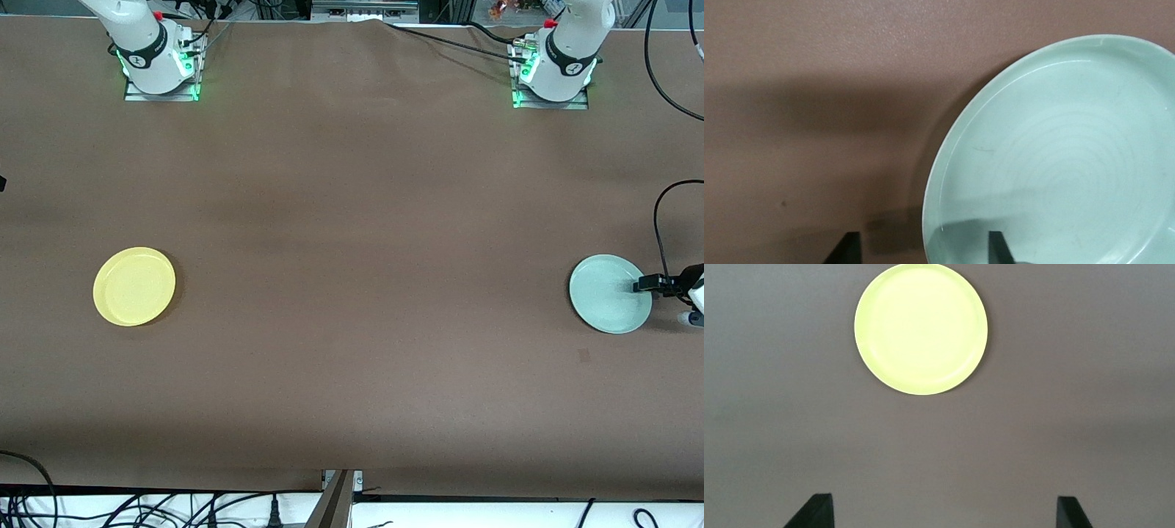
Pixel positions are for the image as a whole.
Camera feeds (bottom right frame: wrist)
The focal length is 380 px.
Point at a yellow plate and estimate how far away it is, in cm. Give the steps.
Pixel: (920, 327)
Opposite edges: (854, 327), (987, 327)
Apparent size = 987 - 854 = 133 px
Physical size ≈ 18.5 cm
Distance = focal length * physical size / apparent size = 380 * 18.5 / 133 = 52.9 cm
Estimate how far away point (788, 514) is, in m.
0.596
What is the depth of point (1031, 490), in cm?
57.5
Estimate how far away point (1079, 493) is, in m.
0.574
